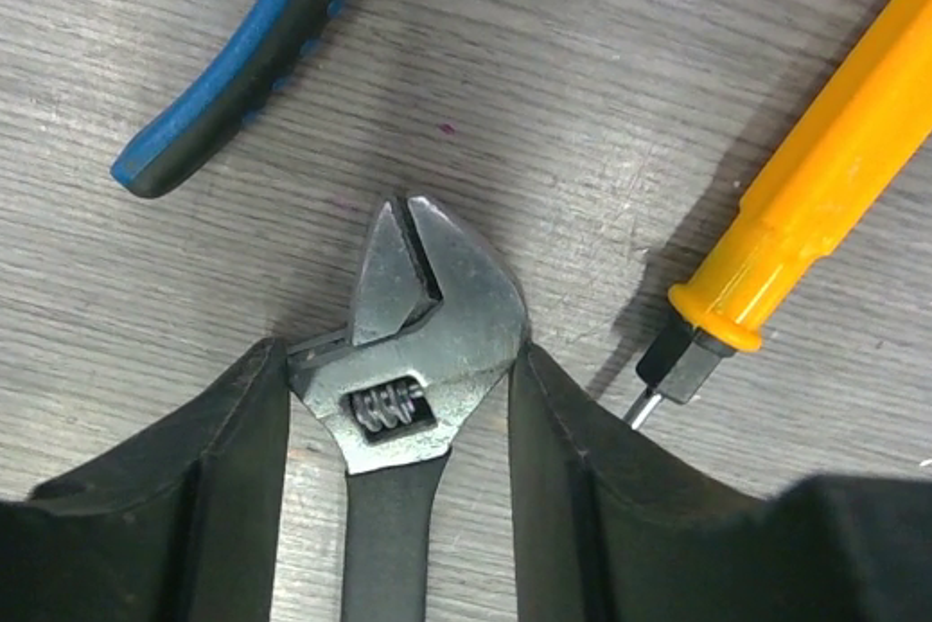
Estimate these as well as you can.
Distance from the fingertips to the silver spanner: 1.7 centimetres.
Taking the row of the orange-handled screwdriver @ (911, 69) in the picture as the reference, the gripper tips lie below it.
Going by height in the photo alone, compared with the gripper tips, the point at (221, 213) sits higher.
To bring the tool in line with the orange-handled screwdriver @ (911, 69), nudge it right.
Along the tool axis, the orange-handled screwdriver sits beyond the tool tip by 1.6 centimetres.
